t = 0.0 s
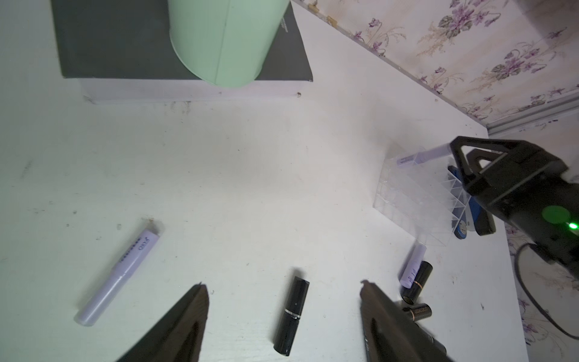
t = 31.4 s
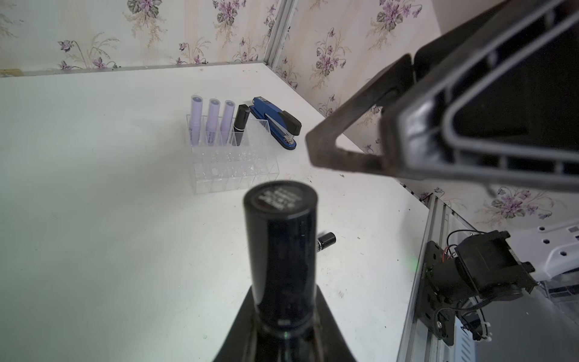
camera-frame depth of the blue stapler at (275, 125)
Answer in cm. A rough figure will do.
50
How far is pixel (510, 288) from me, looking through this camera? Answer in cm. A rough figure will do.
29
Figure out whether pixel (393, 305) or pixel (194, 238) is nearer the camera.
pixel (194, 238)
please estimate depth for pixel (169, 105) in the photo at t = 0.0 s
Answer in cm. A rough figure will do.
25
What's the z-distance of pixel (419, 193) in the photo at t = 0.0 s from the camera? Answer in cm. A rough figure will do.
42
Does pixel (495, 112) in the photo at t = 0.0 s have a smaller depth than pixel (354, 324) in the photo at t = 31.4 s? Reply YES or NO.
NO.
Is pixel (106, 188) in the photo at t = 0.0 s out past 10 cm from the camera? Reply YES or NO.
YES.
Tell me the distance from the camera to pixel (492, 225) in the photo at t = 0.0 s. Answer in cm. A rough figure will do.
40
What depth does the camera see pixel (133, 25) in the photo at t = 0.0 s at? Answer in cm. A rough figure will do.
21
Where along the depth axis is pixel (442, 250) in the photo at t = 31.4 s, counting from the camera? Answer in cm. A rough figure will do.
48
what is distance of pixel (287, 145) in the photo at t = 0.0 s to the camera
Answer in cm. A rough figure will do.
31
